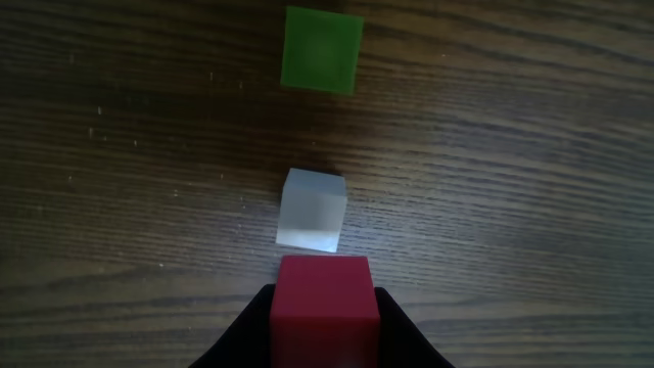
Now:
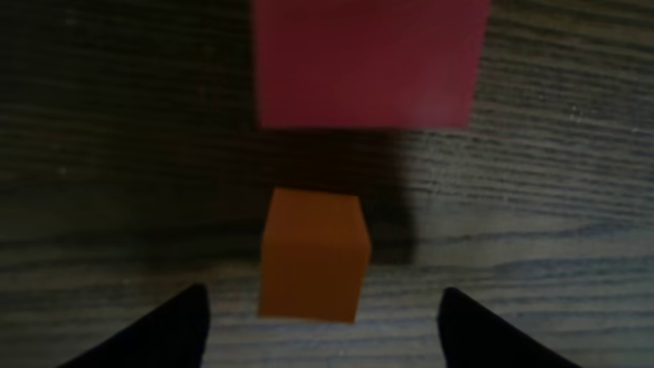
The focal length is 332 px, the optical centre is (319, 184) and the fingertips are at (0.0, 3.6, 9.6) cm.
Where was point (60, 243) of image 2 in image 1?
[154, 304]
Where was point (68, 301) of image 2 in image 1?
[153, 338]
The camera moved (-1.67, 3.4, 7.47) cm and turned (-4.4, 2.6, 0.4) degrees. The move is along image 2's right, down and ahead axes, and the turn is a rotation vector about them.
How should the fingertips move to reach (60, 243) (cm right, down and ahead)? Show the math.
Same point in image 1: (154, 304)
Lens distortion: small
Without the rotation = (154, 304) rotated by (4.4, -2.6, -0.4) degrees = (140, 280)
Shift in x = 140 − 60 = 80 px
Pixels from centre = 140 − 319 = -179 px
Depth = (focal length × move right − pixels from centre × move ahead) / shift = (332 × (-1.67) − (-179) × 7.47) / 80 = (-554.44 − (-1337.13)) / 80 = 782.69 / 80 = 9.8 cm
Right of the camera = (x − centre x) × depth / focal length = (60 − 319) × 9.8 / 332 = -7.6 cm
Down from the camera = (y − centre y) × depth / focal length = (243 − 184) × 9.8 / 332 = 1.7 cm
Offset = (right, down, depth) − fingertips = (-7.6, 1.7, 9.8) − (0.0, 3.6, 9.6) = (-7.6, -1.9, 0.2) cm
Is that point where the fingertips would close? no
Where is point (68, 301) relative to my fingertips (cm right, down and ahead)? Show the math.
Same point in image 1: (153, 338)
Lens distortion: small
Without the rotation = (153, 338) rotated by (4.4, -2.6, -0.4) degrees = (140, 312)
Shift in x = 140 − 68 = 72 px
Pixels from centre = 140 − 319 = -179 px
Depth = (focal length × move right − pixels from centre × move ahead) / shift = (332 × (-1.67) − (-179) × 7.47) / 72 = (-554.44 − (-1337.13)) / 72 = 782.69 / 72 = 10.9 cm
Right of the camera = (x − centre x) × depth / focal length = (68 − 319) × 10.9 / 332 = -8.2 cm
Down from the camera = (y − centre y) × depth / focal length = (301 − 184) × 10.9 / 332 = 3.8 cm
Offset = (right, down, depth) − fingertips = (-8.2, 3.8, 10.9) − (0.0, 3.6, 9.6) = (-8.2, 0.2, 1.3) cm
Is that point where the fingertips would close? no
